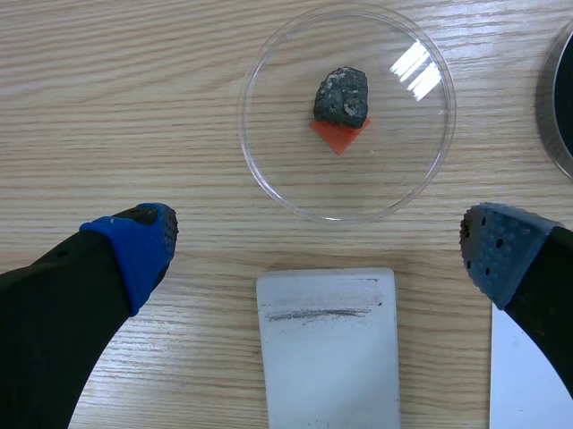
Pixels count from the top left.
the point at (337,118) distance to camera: 0.146 m
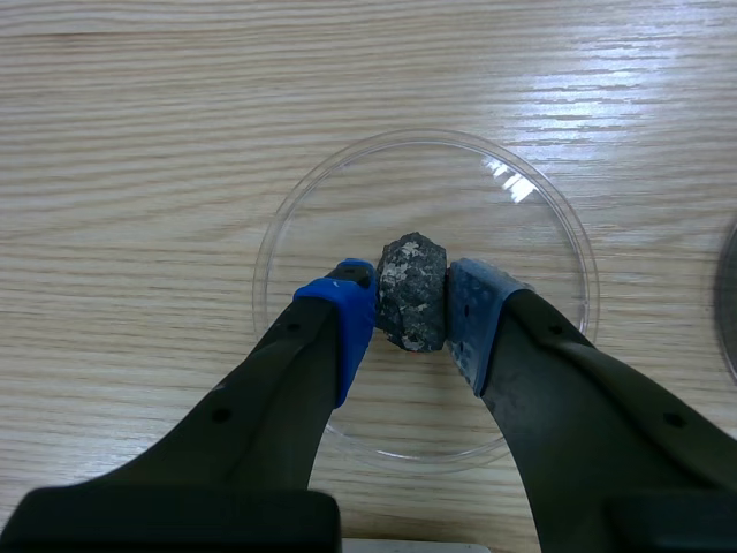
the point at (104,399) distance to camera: 0.140 m
